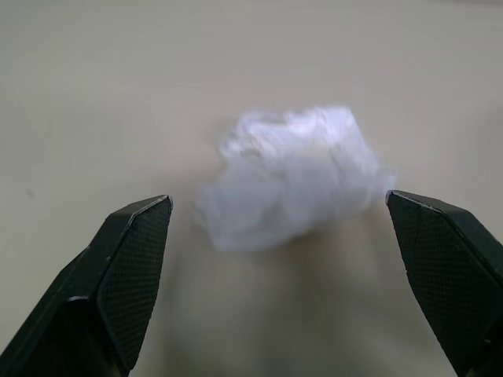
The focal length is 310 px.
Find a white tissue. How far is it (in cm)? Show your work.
Location: (302, 170)
Opposite edges: (196, 206), (362, 138)
Apparent size = √((362 - 196)² + (206 - 138)²) = 179 px
True size ≈ 7.8 cm
Distance from the camera = focal length × true size / apparent size = 310 × 7.8 / 179 = 13.5 cm
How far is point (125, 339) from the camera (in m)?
0.065
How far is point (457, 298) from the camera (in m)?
0.067
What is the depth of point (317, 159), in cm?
13.1
